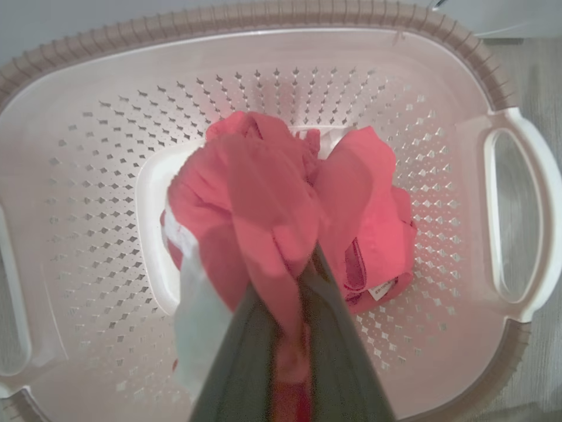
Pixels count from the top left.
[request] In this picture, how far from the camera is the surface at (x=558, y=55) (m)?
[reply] 0.299
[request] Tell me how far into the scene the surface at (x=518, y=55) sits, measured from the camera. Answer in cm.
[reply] 29.8
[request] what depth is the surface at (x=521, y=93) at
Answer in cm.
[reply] 30.1
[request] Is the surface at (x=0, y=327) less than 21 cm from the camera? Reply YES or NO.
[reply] NO.
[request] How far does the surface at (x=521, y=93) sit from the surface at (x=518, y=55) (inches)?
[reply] 1.7
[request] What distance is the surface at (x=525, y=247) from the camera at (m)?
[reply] 0.318
